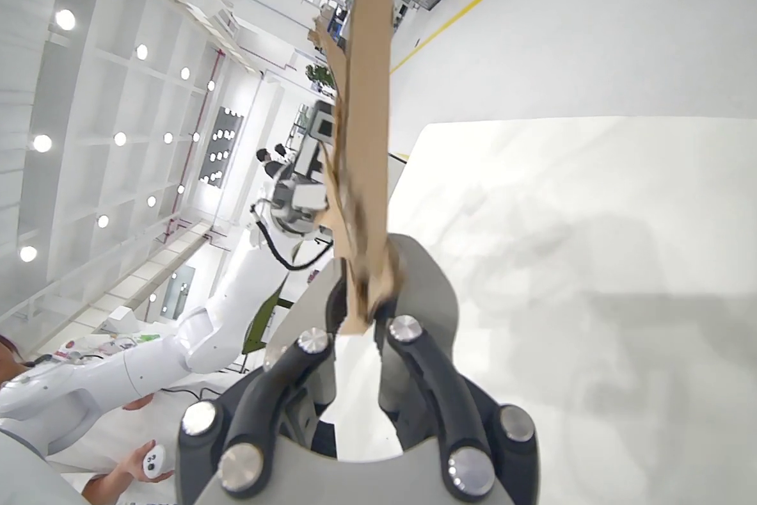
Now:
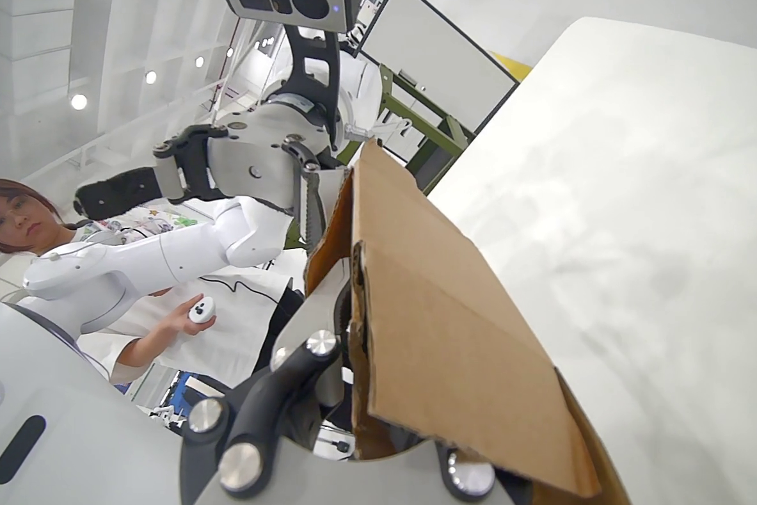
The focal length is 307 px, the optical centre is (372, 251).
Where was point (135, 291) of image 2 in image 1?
[98, 408]
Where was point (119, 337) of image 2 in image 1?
[82, 475]
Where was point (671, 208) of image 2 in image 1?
[488, 229]
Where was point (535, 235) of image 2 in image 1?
hidden
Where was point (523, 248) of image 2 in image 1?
hidden
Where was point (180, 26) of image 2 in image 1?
[130, 173]
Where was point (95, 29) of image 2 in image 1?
[45, 185]
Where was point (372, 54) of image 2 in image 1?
[305, 172]
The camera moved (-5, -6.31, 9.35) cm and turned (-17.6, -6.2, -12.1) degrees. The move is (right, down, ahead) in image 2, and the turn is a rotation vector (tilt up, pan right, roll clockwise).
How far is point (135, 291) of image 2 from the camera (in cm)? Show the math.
In image 1: (98, 408)
Lens distortion: too large to triangulate
Depth by eye ≈ 50.2 cm
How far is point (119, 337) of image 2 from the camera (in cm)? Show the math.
In image 1: (82, 475)
Lens distortion: too large to triangulate
Depth by eye ≈ 70.5 cm
